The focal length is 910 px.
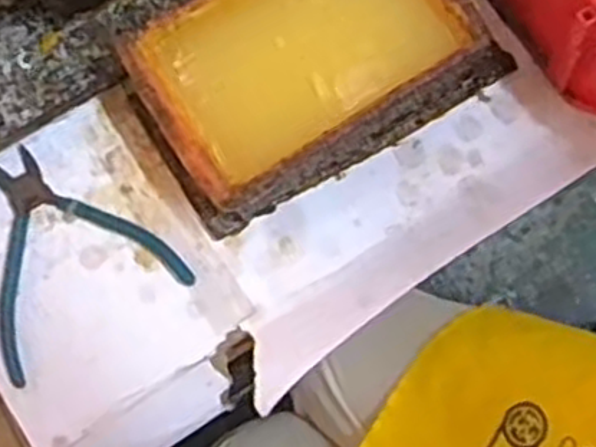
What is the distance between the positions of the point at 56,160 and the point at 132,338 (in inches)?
5.24

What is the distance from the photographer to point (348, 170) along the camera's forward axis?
2.013 feet

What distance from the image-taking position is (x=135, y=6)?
0.654 meters

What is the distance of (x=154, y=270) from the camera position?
0.616 meters

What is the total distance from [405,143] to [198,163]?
0.144 meters

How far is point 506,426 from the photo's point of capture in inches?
23.75

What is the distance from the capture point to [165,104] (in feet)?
1.859

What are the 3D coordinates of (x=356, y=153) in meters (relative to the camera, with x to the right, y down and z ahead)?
(0.040, -0.047, 0.603)

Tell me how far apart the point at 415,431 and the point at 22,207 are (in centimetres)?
30.4

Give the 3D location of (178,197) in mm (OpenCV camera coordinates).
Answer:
(-77, -19, 624)

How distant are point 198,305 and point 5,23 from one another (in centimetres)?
24.6

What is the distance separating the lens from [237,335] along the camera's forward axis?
603mm

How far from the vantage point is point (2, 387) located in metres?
0.613

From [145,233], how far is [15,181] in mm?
97

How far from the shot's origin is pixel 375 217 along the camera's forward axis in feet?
1.993

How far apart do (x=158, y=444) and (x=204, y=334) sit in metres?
0.080

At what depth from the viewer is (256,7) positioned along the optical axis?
0.586m

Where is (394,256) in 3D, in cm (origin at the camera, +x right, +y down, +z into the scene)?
(6.4, 2.1, 59.2)
